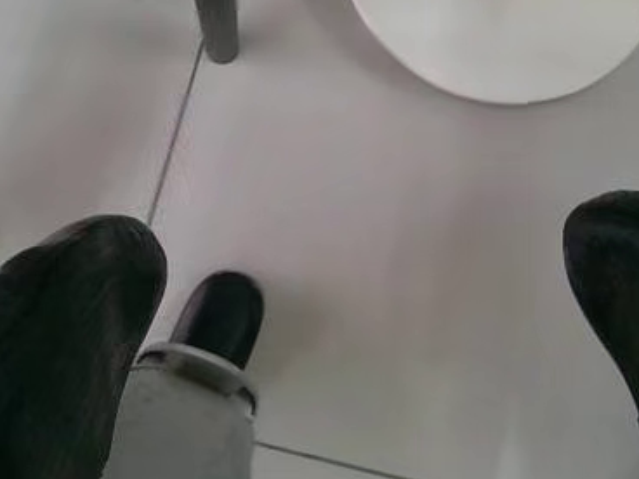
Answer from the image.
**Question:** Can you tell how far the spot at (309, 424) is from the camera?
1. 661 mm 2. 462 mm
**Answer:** 1.

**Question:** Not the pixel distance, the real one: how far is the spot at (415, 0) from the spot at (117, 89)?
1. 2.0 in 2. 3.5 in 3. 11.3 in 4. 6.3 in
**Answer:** 3.

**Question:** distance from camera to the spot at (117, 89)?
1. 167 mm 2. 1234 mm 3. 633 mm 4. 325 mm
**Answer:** 3.

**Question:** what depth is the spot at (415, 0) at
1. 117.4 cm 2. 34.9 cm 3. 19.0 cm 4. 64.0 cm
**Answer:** 4.

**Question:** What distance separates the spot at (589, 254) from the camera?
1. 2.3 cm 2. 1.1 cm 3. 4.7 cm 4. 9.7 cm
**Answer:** 4.

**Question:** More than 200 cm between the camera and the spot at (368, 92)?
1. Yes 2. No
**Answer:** 2.

